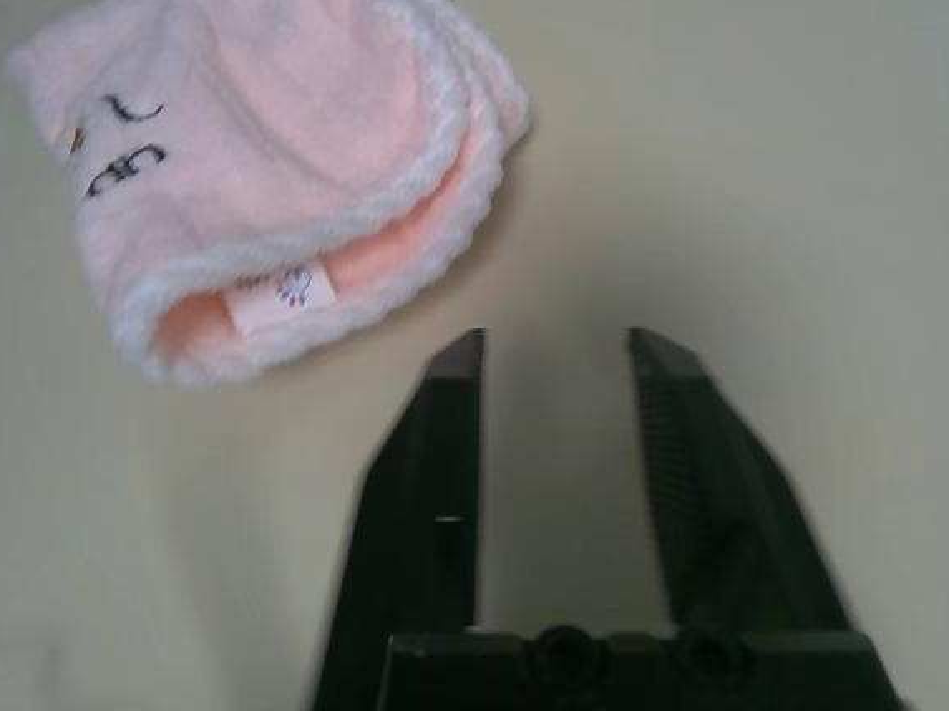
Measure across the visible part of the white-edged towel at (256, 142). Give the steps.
Real span: about 12.7 cm
Edges: (79, 244), (470, 20)
Span in pixels = sqrt((470 - 79)^2 + (244 - 20)^2) = 451 px
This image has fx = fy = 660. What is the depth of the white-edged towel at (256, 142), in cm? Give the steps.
Distance from the camera = focal length * real span / span in pixels = 660 * 12.7 / 451 = 18.6 cm
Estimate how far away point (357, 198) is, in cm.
16.6
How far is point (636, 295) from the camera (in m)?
0.17
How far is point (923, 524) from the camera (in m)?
0.13
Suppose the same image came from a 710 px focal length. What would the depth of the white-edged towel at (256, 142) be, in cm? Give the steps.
Distance from the camera = focal length * real span / span in pixels = 710 * 12.7 / 451 = 20.0 cm
